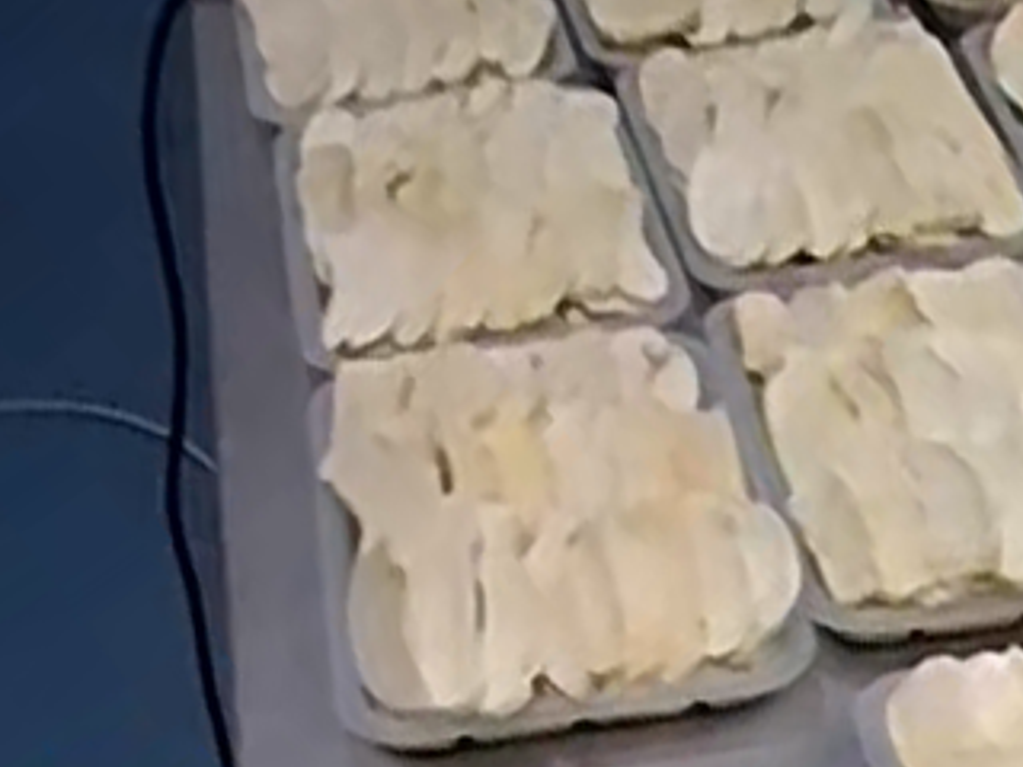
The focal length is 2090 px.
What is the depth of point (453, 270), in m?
0.845
